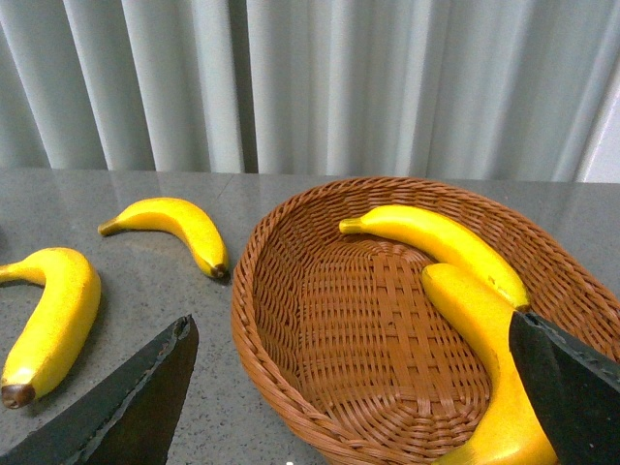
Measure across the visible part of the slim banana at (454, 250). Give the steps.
Real size: about 15.8 cm
Edge pixels: (367, 213), (520, 279)
Apparent size = sqrt((520 - 367)^2 + (279 - 213)^2) = 167 px
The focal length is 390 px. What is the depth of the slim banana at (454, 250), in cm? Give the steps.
Distance = focal length * real size / apparent size = 390 * 15.8 / 167 = 36.9 cm
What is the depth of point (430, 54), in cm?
54.2
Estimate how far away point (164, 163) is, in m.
0.638
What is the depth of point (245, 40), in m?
0.548
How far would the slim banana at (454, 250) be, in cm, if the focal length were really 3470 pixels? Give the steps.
Distance = focal length * real size / apparent size = 3470 * 15.8 / 167 = 328.3 cm
